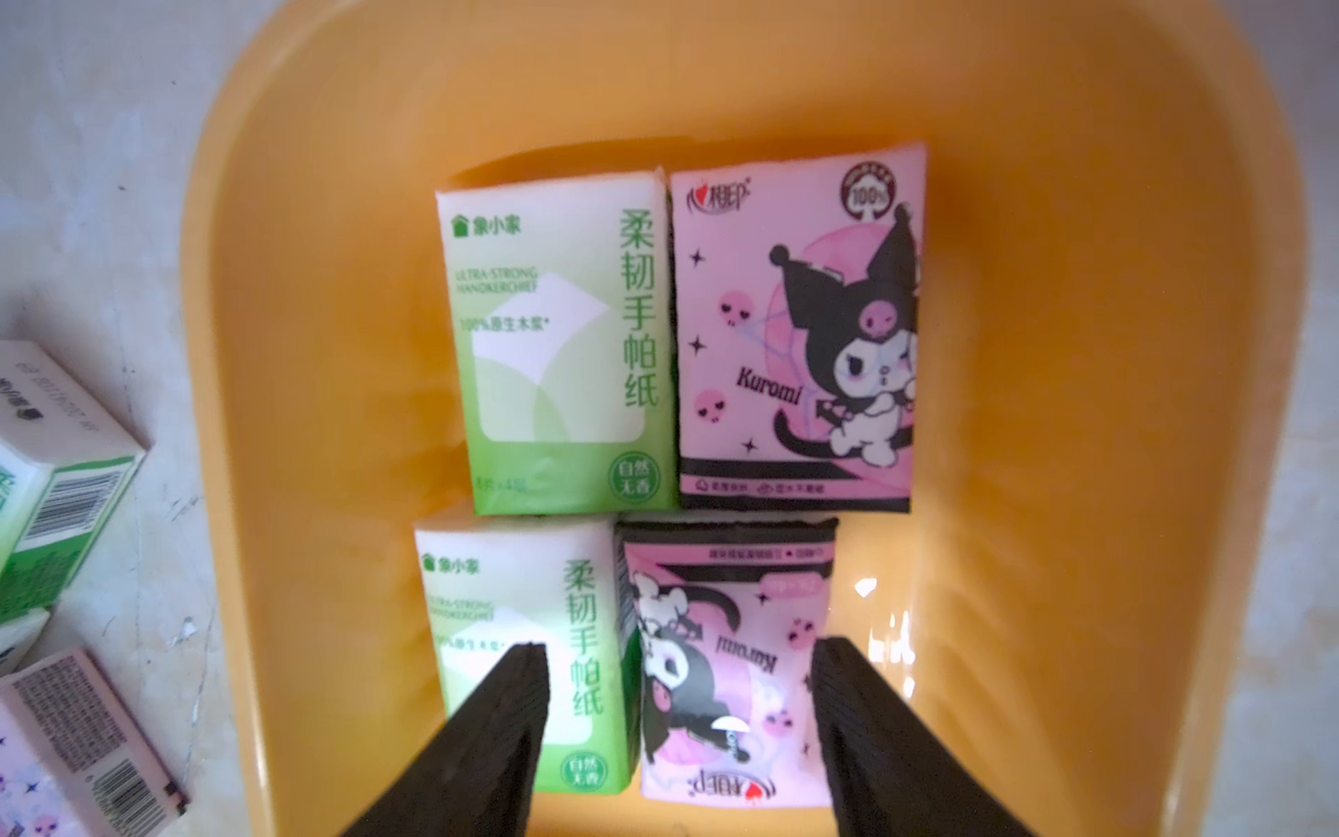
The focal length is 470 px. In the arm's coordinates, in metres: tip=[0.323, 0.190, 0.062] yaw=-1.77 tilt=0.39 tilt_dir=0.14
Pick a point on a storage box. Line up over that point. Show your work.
Storage box: pixel (232, 376)
Where the gripper would land: (680, 636)
Offset right in the image ≈ -0.078 m
Offset up in the image ≈ 0.057 m
Image right, in the arm's axes = (cos(yaw), sin(yaw)) = (cos(-1.77), sin(-1.77)) = (-0.198, -0.980)
Image up, in the arm's axes = (-sin(yaw), cos(yaw)) = (0.980, -0.198)
Move = offset right × image right + offset up × image up = -0.078 × (-0.198, -0.980) + 0.057 × (0.980, -0.198) = (0.071, 0.065) m
New position = tip + move = (0.323, 0.190) + (0.071, 0.065) = (0.394, 0.255) m
Distance to move = √(0.071² + 0.065²) = 0.096 m
Lined up already (within 0.02 m)? 0.096 ≥ 0.02, so no
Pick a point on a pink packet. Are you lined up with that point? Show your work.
Pink packet: pixel (726, 651)
Where the gripper would land: (680, 636)
Offset right in the image ≈ 0.011 m
Offset up in the image ≈ -0.003 m
Image right, in the arm's axes = (cos(yaw), sin(yaw)) = (cos(-1.77), sin(-1.77)) = (-0.198, -0.980)
Image up, in the arm's axes = (-sin(yaw), cos(yaw)) = (0.980, -0.198)
Move = offset right × image right + offset up × image up = 0.011 × (-0.198, -0.980) + (-0.003) × (0.980, -0.198) = (-0.005, -0.010) m
New position = tip + move = (0.323, 0.190) + (-0.005, -0.010) = (0.318, 0.180) m
Distance to move = √((-0.005)² + (-0.010)²) = 0.011 m
Lined up (within 0.02 m)? 0.011 < 0.02, so yes
